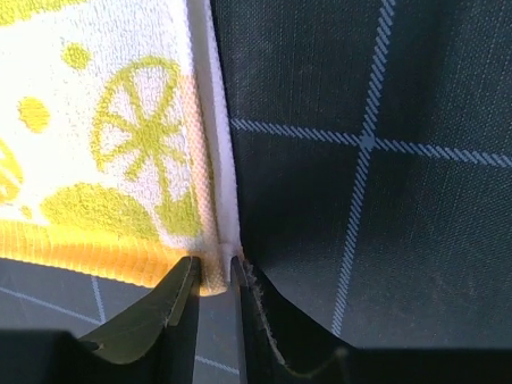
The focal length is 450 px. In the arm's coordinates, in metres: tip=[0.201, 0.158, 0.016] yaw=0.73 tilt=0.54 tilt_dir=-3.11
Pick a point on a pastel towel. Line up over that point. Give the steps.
Pastel towel: pixel (39, 77)
Where the gripper would land: (216, 267)
Offset right in the picture ~ -0.063 m
Offset up in the picture ~ 0.056 m
Picture right, in the arm's axes = (cos(yaw), sin(yaw)) = (cos(0.73), sin(0.73)) = (0.745, 0.667)
Picture up, in the arm's axes = (-sin(yaw), cos(yaw)) = (-0.667, 0.745)
Move = offset right * picture right + offset up * picture up = -0.063 * (0.745, 0.667) + 0.056 * (-0.667, 0.745) = (-0.084, 0.000) m
Target = tip + move = (0.201, 0.158) + (-0.084, 0.000) = (0.117, 0.158) m
Length of the move = sqrt((-0.084)**2 + 0.000**2) = 0.084 m
Lined up before the move (within 0.02 m)? 0.084 >= 0.02, so no
